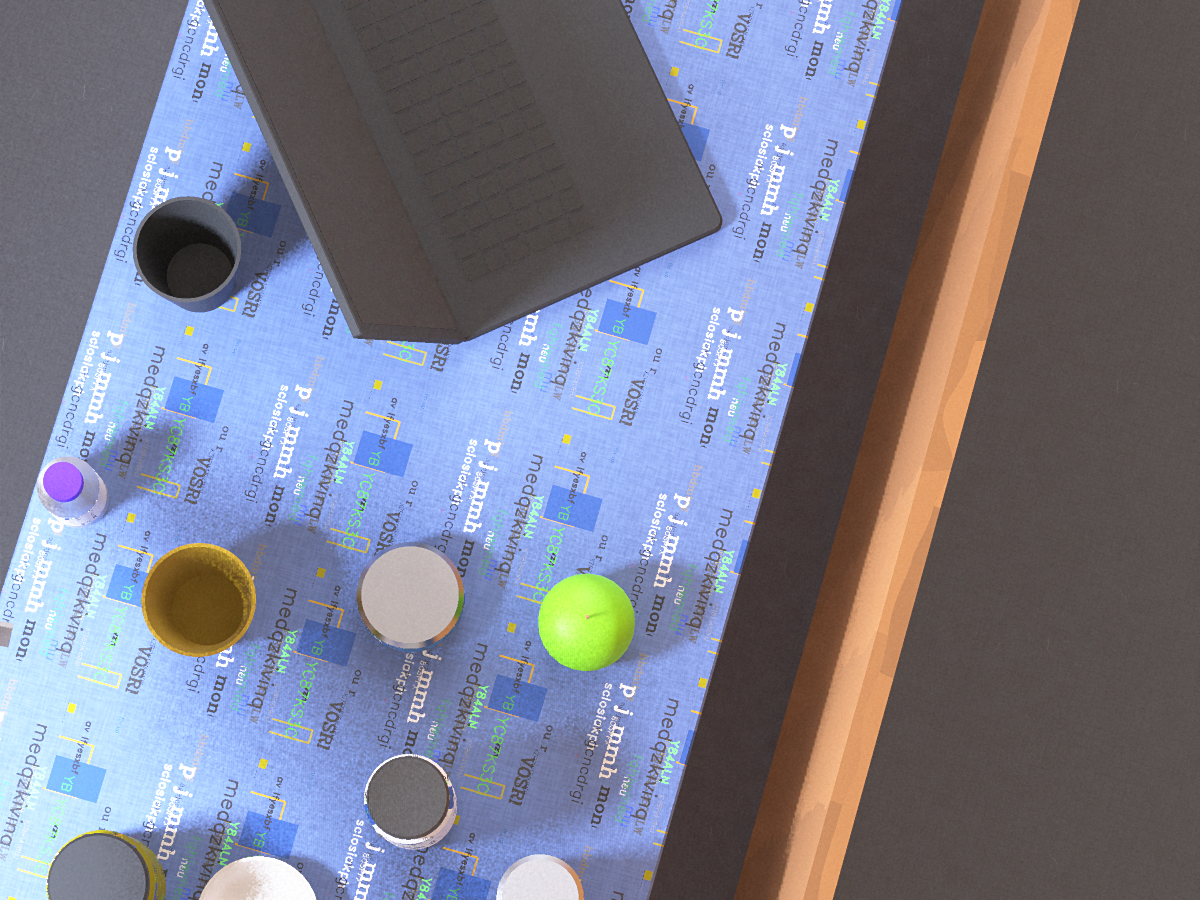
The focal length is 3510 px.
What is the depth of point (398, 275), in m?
2.752
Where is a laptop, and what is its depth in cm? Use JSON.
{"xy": [466, 152], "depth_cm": 284.9}
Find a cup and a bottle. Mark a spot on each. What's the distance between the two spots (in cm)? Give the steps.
Cup: at (198, 600), depth ~ 279.8 cm
Bottle: at (72, 492), depth ~ 271.4 cm
Gap in the image plane ~ 12.4 cm
Depth gap = 279.8 - 271.4 = 8.4 cm
Total distance = sqrt(gap in the image plane**2 + depth gap**2) = sqrt(12.4**2 + 8.4**2) = 15.0 cm
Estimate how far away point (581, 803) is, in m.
2.782
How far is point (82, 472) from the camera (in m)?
2.734
